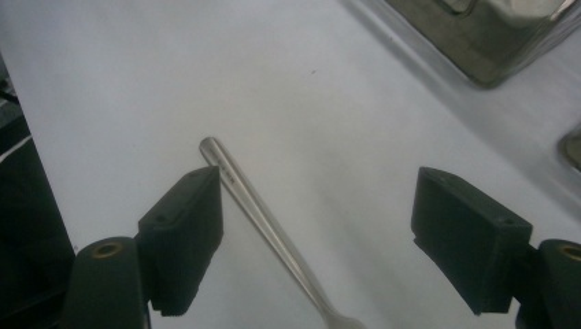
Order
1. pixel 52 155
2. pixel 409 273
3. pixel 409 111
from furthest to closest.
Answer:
pixel 52 155 > pixel 409 111 > pixel 409 273

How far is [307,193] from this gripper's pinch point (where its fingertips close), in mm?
61

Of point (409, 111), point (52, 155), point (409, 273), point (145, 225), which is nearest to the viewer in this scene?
point (145, 225)

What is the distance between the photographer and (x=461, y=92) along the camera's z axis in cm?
17.5

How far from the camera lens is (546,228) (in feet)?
0.488

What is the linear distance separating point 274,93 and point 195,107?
5.5 cm

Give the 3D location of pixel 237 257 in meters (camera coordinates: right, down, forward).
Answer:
(-0.029, 0.052, 0.169)

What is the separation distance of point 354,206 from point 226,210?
75 mm

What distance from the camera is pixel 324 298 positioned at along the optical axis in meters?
0.156

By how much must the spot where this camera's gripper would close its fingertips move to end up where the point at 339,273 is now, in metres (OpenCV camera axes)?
(0.017, 0.049, 0.046)

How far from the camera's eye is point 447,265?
3.32 inches

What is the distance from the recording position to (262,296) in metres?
0.161

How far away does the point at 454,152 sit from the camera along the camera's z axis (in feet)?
0.546

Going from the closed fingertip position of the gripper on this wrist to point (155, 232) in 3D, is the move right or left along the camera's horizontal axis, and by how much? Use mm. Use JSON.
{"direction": "left", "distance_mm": 38}

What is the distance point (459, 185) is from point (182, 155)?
0.526ft

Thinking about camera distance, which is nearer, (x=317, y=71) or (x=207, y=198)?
(x=207, y=198)

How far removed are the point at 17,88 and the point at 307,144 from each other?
0.779 feet

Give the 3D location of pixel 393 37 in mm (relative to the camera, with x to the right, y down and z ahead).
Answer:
(68, -84, 193)

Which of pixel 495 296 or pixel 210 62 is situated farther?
pixel 210 62

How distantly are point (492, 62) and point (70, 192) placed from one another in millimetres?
267

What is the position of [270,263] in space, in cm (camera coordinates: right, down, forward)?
(-1.1, 5.4, 16.5)

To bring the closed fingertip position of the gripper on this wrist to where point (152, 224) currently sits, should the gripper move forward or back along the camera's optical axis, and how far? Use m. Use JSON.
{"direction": "back", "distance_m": 0.046}

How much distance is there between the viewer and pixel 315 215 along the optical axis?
16.9 cm

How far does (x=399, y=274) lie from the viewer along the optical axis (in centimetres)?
15.4

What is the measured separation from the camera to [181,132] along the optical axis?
19.8cm

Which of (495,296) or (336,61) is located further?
(336,61)

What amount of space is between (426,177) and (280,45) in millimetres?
150
